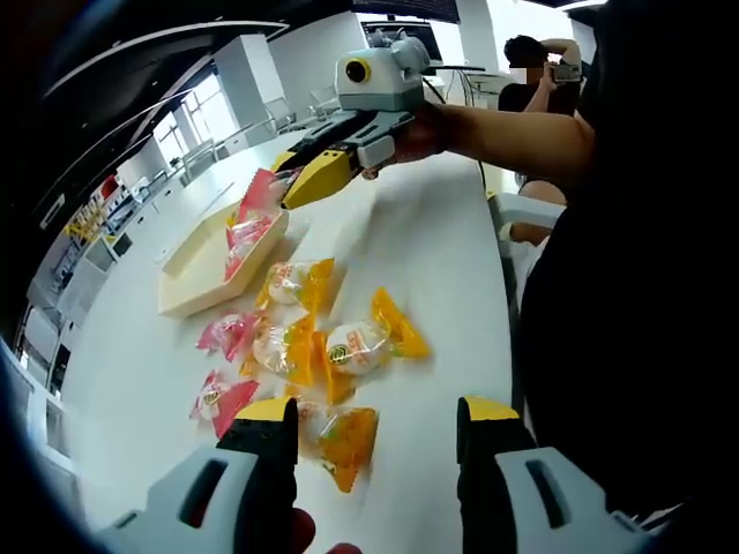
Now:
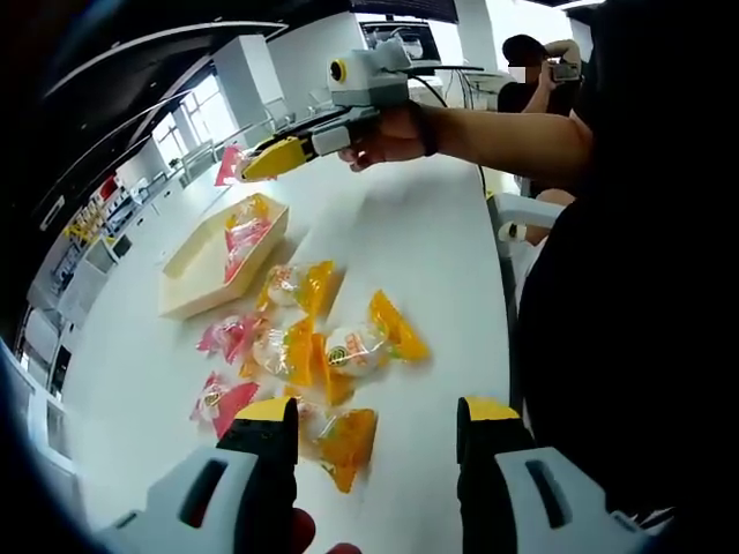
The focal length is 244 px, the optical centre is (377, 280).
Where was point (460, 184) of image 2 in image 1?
[462, 183]
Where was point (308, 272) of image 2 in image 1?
[310, 270]
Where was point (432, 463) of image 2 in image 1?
[434, 462]
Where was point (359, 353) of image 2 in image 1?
[360, 352]
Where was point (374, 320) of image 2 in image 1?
[376, 318]
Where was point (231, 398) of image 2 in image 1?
[231, 397]
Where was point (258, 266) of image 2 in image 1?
[258, 264]
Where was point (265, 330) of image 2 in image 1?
[265, 328]
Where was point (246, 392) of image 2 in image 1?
[246, 391]
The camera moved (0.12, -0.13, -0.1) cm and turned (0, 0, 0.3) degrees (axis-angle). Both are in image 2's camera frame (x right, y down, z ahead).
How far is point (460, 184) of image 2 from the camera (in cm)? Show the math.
Same point in image 1: (462, 183)
Lens distortion: too large to triangulate
Depth by eye ≈ 27.3 cm
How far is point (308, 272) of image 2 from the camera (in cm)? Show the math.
Same point in image 1: (310, 270)
Lens distortion: small
Without the rotation = (310, 270) rotated by (0, 0, -0.3) degrees = (310, 270)
Disparity in x = 310 - 308 = 2 px, too small to triangulate
Depth by eye ≈ 19.5 cm
